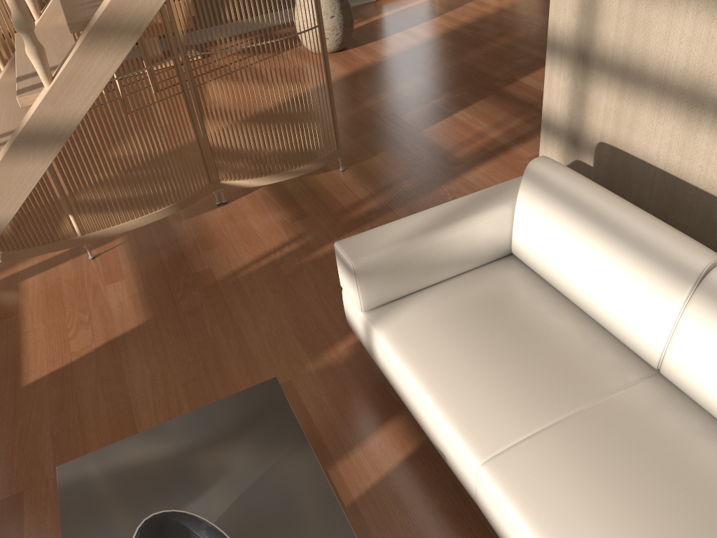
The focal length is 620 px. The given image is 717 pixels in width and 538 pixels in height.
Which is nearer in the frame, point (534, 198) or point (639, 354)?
point (639, 354)

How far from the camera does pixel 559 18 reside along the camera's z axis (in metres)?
2.36

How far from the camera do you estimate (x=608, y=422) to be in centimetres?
164

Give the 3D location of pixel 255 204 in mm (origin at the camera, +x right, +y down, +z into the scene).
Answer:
(-587, -371, 3556)

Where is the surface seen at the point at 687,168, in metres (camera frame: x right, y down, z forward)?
(1.09, -0.33, 2.05)

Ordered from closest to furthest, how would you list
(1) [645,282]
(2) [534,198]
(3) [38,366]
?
(1) [645,282] → (2) [534,198] → (3) [38,366]

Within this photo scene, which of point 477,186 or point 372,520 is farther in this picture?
point 477,186

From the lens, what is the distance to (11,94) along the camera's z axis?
7.92 ft

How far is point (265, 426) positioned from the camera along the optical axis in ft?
6.17

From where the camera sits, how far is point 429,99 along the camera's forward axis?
4.48 m

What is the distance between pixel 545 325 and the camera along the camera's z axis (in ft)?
6.40

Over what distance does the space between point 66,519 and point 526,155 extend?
297cm

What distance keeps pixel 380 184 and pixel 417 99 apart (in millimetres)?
1215

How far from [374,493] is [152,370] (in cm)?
110

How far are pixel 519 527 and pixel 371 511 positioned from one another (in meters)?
0.60

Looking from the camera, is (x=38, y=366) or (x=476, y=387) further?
(x=38, y=366)

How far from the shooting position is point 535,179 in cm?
209

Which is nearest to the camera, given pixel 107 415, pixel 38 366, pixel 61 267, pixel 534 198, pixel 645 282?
pixel 645 282

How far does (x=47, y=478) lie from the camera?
7.18 feet

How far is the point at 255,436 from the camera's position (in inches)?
73.0

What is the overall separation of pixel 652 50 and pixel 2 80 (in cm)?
248

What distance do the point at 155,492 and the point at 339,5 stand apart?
4.53m

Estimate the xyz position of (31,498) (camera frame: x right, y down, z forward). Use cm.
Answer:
(-112, 79, 213)
